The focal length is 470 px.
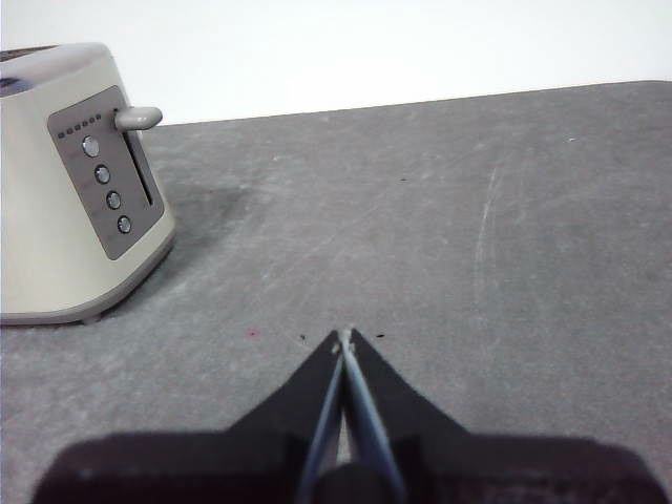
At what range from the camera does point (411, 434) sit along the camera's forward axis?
0.079m

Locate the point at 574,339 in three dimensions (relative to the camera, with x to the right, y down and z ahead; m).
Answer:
(0.139, 0.054, 0.287)

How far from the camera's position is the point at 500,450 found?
5.6 cm

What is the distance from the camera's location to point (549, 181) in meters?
0.462

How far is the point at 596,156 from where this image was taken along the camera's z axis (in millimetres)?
491

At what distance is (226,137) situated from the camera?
28.50 inches

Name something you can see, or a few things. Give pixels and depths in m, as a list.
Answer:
- toaster (63, 177): 0.312 m

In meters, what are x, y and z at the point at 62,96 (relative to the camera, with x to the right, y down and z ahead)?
(-0.183, -0.100, 0.309)

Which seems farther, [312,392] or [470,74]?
[470,74]

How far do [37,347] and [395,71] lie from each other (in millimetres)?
588

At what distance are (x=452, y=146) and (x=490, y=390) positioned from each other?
37.1cm

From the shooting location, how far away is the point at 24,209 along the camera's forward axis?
303mm

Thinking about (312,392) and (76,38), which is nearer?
(312,392)

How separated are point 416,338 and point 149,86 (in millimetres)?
680

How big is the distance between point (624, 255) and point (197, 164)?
0.511 metres

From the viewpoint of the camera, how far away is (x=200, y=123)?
808 millimetres

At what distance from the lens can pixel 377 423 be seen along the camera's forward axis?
8.3 centimetres

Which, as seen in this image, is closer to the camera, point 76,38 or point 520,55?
point 520,55
